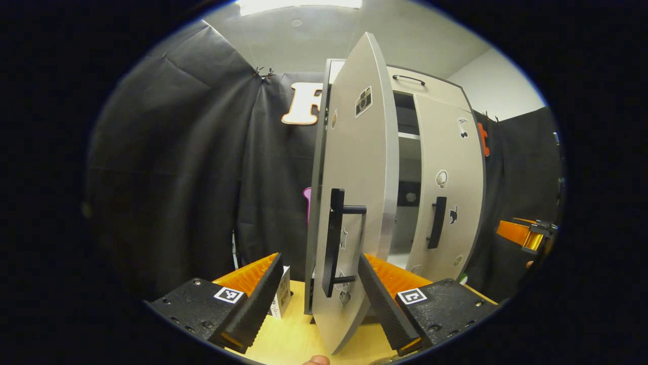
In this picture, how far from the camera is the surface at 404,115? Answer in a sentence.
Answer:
It's about 532 mm away.
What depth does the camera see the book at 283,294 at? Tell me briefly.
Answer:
Around 427 mm.
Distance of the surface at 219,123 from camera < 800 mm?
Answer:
yes
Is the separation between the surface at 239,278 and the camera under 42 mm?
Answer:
no
